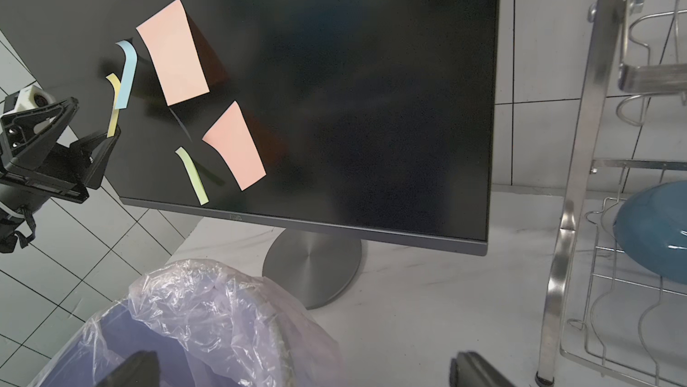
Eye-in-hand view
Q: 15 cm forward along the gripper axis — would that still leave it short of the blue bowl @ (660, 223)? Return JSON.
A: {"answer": true}
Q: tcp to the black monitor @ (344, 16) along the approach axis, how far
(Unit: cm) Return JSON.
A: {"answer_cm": 18.5}
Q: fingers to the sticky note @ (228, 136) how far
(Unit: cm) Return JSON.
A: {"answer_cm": 28.7}
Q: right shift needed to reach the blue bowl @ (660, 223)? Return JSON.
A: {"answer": true}
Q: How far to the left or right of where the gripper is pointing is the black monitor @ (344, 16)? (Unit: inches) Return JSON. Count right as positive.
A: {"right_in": 1.0}
